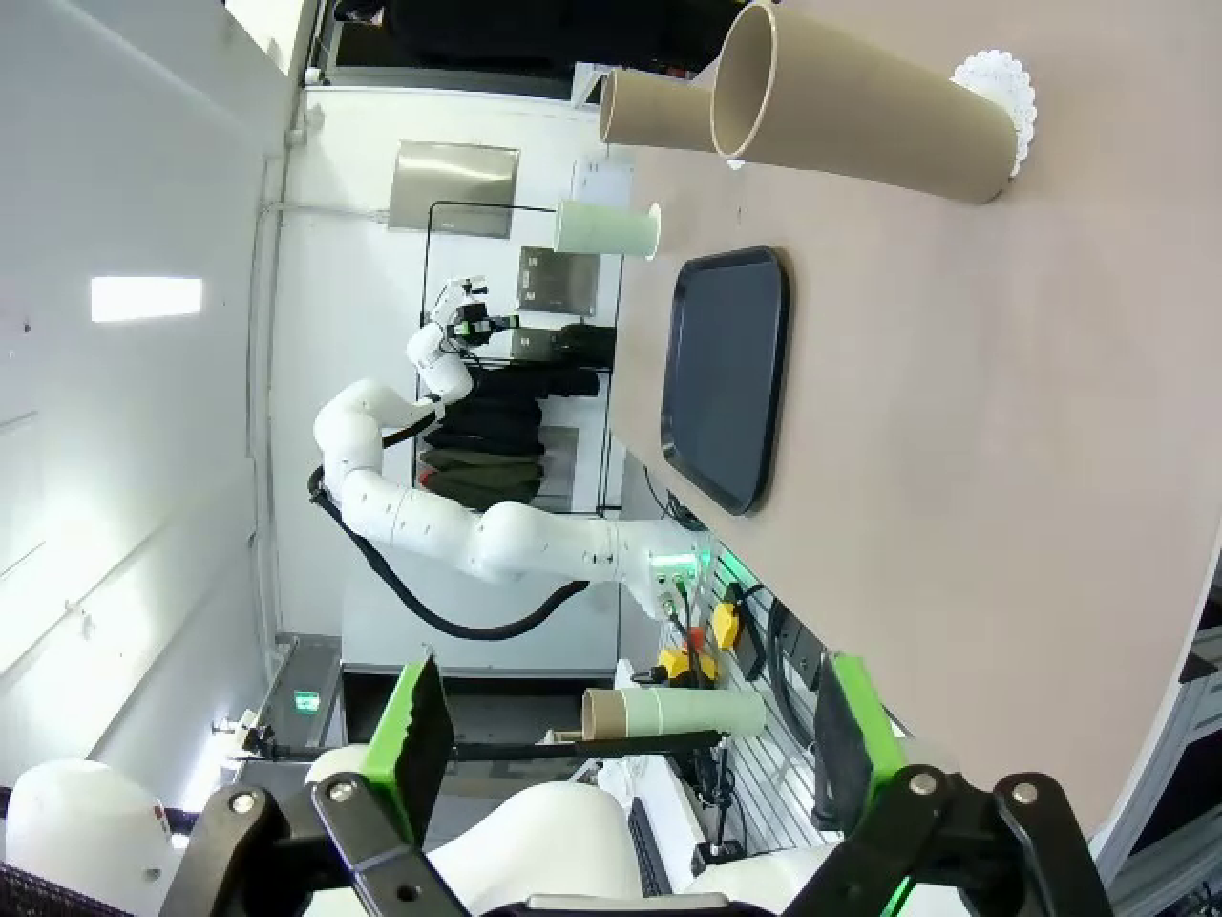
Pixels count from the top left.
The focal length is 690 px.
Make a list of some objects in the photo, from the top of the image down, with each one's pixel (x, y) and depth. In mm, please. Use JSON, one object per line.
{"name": "white scalloped disc", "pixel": [999, 77], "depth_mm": 314}
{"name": "brown cardboard tube", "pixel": [791, 88], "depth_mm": 270}
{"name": "brown cardboard tube", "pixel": [636, 107], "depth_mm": 641}
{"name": "metal wall box", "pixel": [426, 172], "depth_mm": 4040}
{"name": "light green cylinder", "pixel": [581, 226], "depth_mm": 1016}
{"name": "metal wall box", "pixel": [550, 281], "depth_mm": 4344}
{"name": "black tray", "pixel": [730, 310], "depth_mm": 731}
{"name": "dark hanging clothes", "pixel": [512, 381], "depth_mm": 4188}
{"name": "dark hanging clothes", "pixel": [474, 407], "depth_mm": 4147}
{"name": "dark hanging clothes", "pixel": [495, 426], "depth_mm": 4197}
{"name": "dark hanging clothes", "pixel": [438, 438], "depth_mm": 4215}
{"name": "dark hanging clothes", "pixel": [438, 459], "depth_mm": 4237}
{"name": "dark hanging clothes", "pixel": [478, 490], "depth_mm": 4326}
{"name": "green exit sign", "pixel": [306, 702], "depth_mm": 4093}
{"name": "brown cardboard tube", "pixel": [604, 711], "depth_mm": 875}
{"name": "light green cylinder", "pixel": [657, 711], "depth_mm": 889}

